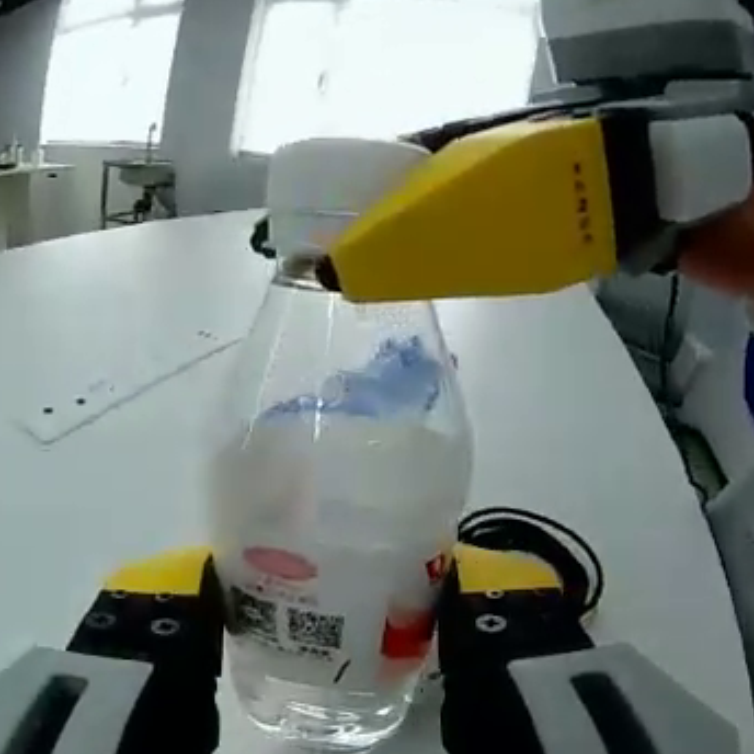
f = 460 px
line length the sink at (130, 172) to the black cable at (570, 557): 315 cm.
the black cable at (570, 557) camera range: 28 cm.
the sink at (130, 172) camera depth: 271 cm.
